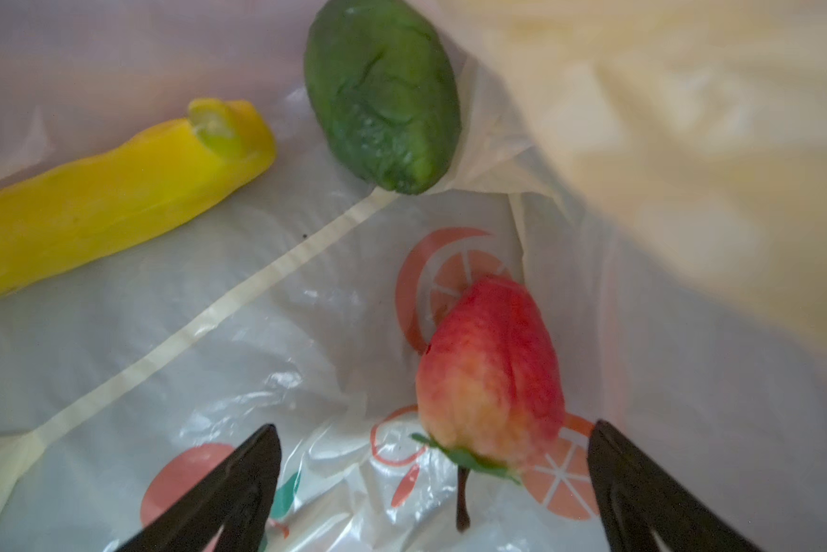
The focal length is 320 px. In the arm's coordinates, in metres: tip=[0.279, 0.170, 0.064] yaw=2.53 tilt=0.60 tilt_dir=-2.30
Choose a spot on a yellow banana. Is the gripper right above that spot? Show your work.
Yellow banana: at (106, 205)
Where the gripper would land: (422, 414)
Offset right in the picture ≈ -0.121 m
Offset up in the picture ≈ 0.074 m
Picture right, in the arm's axes = (cos(yaw), sin(yaw)) = (cos(2.53), sin(2.53)) = (-0.819, 0.574)
Picture up, in the arm's axes = (-sin(yaw), cos(yaw)) = (-0.574, -0.819)
Move = offset right × picture right + offset up × picture up = -0.121 × (-0.819, 0.574) + 0.074 × (-0.574, -0.819) = (0.057, -0.130) m
Goal = tip + move = (0.279, 0.170) + (0.057, -0.130) = (0.336, 0.040) m
Length of the move = √(0.057² + (-0.130)²) = 0.142 m
Lined up (within 0.02 m)? 0.142 ≥ 0.02, so no
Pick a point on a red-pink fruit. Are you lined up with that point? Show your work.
Red-pink fruit: at (491, 372)
Where the gripper would land: (422, 414)
Offset right in the picture ≈ 0.024 m
Offset up in the picture ≈ 0.016 m
Picture right, in the arm's axes = (cos(yaw), sin(yaw)) = (cos(2.53), sin(2.53)) = (-0.819, 0.574)
Picture up, in the arm's axes = (-sin(yaw), cos(yaw)) = (-0.574, -0.819)
Move = offset right × picture right + offset up × picture up = 0.024 × (-0.819, 0.574) + 0.016 × (-0.574, -0.819) = (-0.029, 0.001) m
Goal = tip + move = (0.279, 0.170) + (-0.029, 0.001) = (0.250, 0.171) m
Length of the move = √((-0.029)² + 0.001²) = 0.029 m
Lined up (within 0.02 m)? 0.029 ≥ 0.02, so no
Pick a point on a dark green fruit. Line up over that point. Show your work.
Dark green fruit: at (382, 92)
Where the gripper would land: (422, 414)
Offset right in the picture ≈ -0.015 m
Offset up in the picture ≈ 0.107 m
Picture right, in the arm's axes = (cos(yaw), sin(yaw)) = (cos(2.53), sin(2.53)) = (-0.819, 0.574)
Picture up, in the arm's axes = (-sin(yaw), cos(yaw)) = (-0.574, -0.819)
Move = offset right × picture right + offset up × picture up = -0.015 × (-0.819, 0.574) + 0.107 × (-0.574, -0.819) = (-0.049, -0.096) m
Goal = tip + move = (0.279, 0.170) + (-0.049, -0.096) = (0.230, 0.074) m
Length of the move = √((-0.049)² + (-0.096)²) = 0.108 m
Already lined up (within 0.02 m)? 0.108 ≥ 0.02, so no
